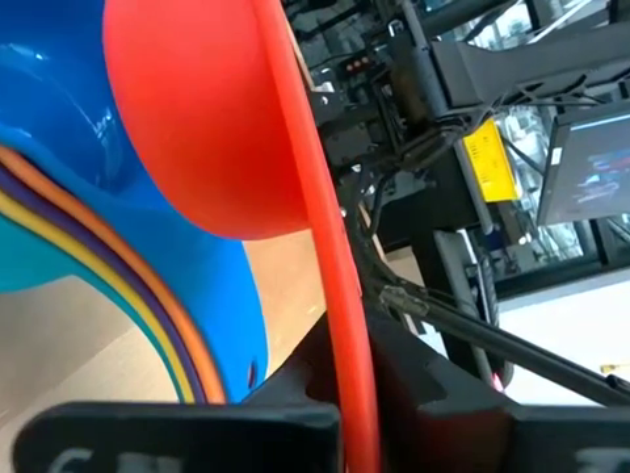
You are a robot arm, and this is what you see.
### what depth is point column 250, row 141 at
0.08 meters

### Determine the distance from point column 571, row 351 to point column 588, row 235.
0.87 meters

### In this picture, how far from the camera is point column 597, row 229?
2.93 meters

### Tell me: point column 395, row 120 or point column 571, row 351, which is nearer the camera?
point column 395, row 120

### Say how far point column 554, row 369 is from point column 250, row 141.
0.43 meters

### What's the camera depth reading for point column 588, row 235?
2.98 meters

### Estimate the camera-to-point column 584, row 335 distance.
2.63 meters

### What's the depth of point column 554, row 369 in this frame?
0.40 meters

